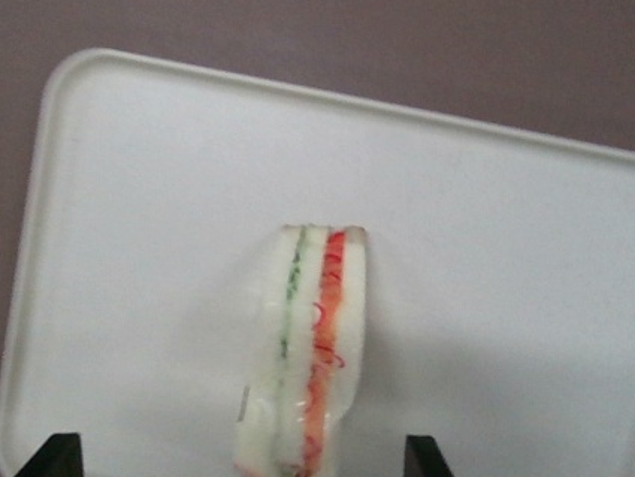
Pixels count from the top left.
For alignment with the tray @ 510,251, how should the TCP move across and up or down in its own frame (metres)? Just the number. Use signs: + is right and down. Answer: 0.135, -0.030
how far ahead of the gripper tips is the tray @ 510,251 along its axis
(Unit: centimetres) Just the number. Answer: 16.6
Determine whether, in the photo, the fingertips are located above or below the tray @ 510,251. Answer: below
